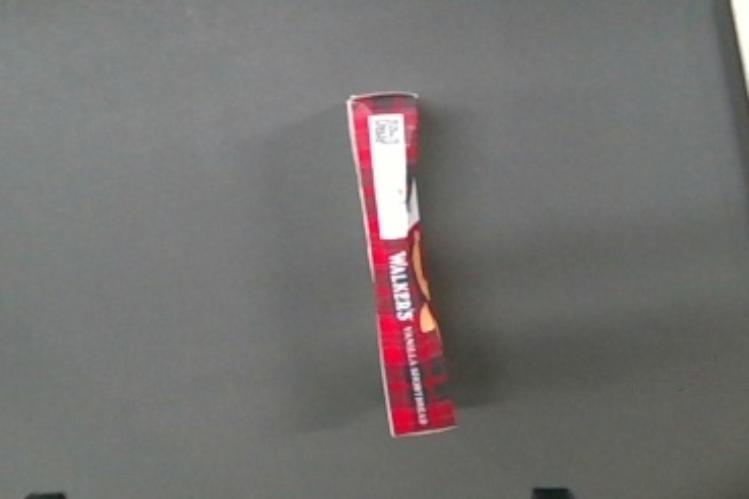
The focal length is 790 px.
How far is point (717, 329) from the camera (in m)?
0.586
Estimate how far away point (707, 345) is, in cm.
58.9
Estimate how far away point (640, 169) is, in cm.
56.7
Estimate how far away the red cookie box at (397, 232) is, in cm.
49.0
